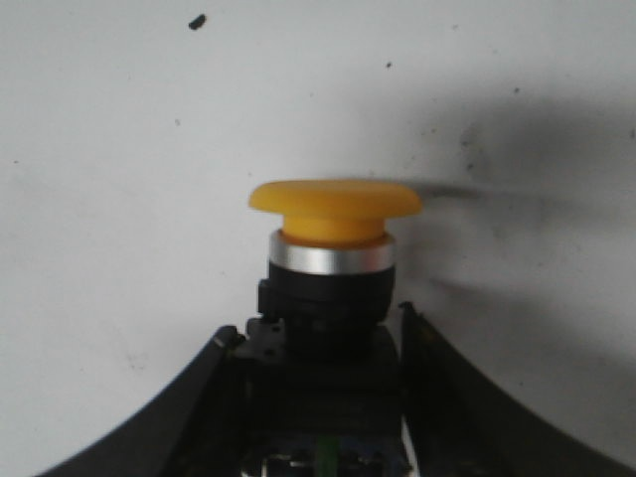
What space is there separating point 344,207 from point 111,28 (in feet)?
0.354

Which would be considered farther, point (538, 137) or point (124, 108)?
point (124, 108)

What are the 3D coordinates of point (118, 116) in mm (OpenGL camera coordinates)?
(-63, 36, -160)

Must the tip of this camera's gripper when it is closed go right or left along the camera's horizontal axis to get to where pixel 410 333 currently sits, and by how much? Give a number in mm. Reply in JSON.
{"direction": "right", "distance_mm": 18}

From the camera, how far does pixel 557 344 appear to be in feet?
0.442

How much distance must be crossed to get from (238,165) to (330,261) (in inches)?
2.56

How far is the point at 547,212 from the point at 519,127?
23mm

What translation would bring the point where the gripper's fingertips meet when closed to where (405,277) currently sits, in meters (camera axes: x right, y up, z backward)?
(0.024, 0.017, -0.026)

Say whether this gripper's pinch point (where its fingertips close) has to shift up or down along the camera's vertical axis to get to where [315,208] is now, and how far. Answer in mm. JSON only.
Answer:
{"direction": "up", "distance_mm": 36}

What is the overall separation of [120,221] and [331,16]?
0.094 meters

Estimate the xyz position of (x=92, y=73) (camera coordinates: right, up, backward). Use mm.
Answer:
(-72, 50, -159)

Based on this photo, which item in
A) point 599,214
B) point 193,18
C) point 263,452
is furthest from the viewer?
point 193,18

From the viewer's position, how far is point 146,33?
0.152 meters

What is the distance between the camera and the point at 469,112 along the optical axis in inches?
5.17

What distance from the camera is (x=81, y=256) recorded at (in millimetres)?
172

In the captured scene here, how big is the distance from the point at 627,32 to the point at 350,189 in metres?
0.080

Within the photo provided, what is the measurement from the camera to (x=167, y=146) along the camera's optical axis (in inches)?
6.16

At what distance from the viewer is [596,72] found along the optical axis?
0.400 ft

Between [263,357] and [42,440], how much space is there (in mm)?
145

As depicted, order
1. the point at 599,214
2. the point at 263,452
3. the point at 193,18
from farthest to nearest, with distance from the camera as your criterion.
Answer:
the point at 193,18, the point at 599,214, the point at 263,452

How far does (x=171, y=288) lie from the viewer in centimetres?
16.4

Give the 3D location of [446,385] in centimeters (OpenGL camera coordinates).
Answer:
(2.3, -2.7, -8.4)

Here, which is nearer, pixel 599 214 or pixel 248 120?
pixel 599 214

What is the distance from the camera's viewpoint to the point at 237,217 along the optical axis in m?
0.154

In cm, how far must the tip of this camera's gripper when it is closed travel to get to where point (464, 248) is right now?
5.1

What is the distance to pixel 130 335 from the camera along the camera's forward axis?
0.172m

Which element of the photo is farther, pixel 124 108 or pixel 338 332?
pixel 124 108
